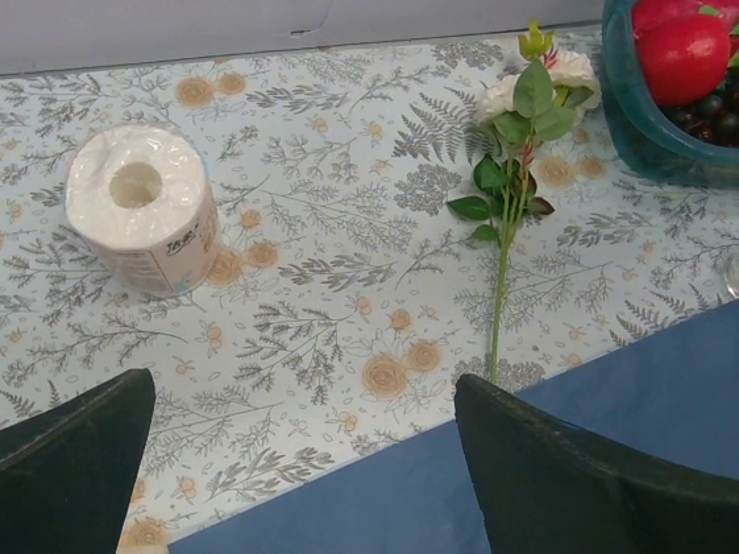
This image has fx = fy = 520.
> Does the paper roll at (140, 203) exceed the width that fits between gripper fingers opened to 24 cm? (Y/N)
N
> Which 3D move takes the paper roll at (140, 203) to the blue wrapping paper at (374, 548), stated as camera left/right, up/down and forward/back distances?
right by 18.1 cm, down by 27.1 cm, forward by 2.2 cm
